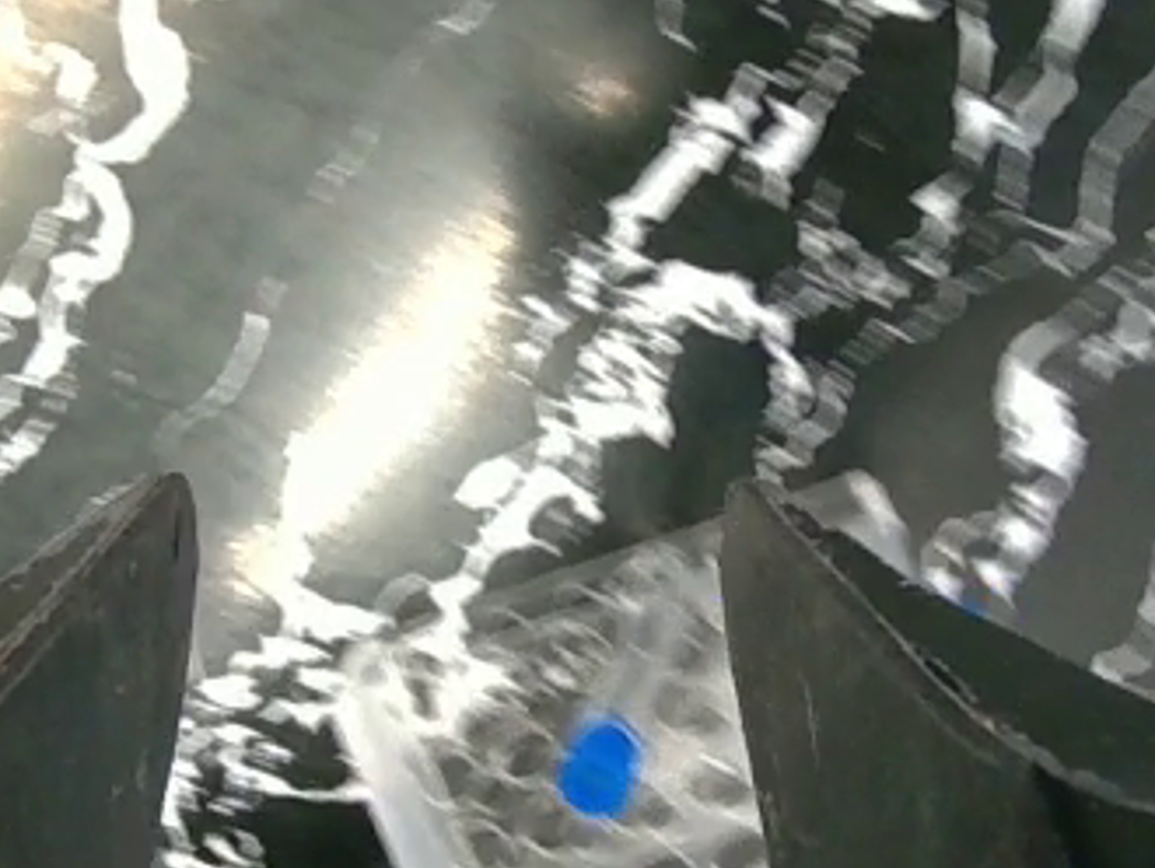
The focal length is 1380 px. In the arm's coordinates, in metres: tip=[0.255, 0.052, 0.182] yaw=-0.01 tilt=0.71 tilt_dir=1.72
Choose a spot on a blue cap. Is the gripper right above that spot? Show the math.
Blue cap: at (603, 761)
Where the gripper would land: (567, 288)
Offset right in the picture ~ 0.013 m
Offset up in the picture ~ -0.076 m
Picture right, in the arm's axes = (cos(yaw), sin(yaw)) = (cos(-0.01), sin(-0.01)) = (1.000, -0.010)
Picture up, in the arm's axes = (-sin(yaw), cos(yaw)) = (0.010, 1.000)
Move = offset right * picture right + offset up * picture up = 0.013 * (1.000, -0.010) + (-0.076) * (0.010, 1.000) = (0.012, -0.076) m
New position = tip + move = (0.255, 0.052) + (0.012, -0.076) = (0.267, -0.024) m
Length of the move = sqrt(0.012**2 + (-0.076)**2) = 0.077 m
Lined up (within 0.02 m)? 0.077 >= 0.02, so no
